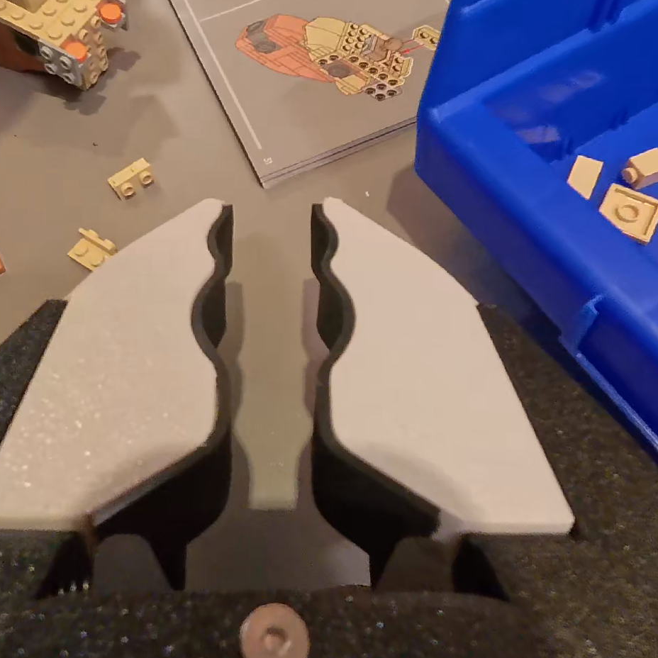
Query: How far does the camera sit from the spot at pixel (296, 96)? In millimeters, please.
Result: 212 millimeters
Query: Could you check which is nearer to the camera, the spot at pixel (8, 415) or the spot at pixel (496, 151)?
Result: The spot at pixel (8, 415)
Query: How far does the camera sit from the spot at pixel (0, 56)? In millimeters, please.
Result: 225 millimeters
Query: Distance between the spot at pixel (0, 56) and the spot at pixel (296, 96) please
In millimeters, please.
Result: 137 millimeters
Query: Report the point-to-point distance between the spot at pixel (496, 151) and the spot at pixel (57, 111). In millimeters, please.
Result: 182 millimeters
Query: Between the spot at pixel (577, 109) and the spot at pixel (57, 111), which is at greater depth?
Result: The spot at pixel (57, 111)
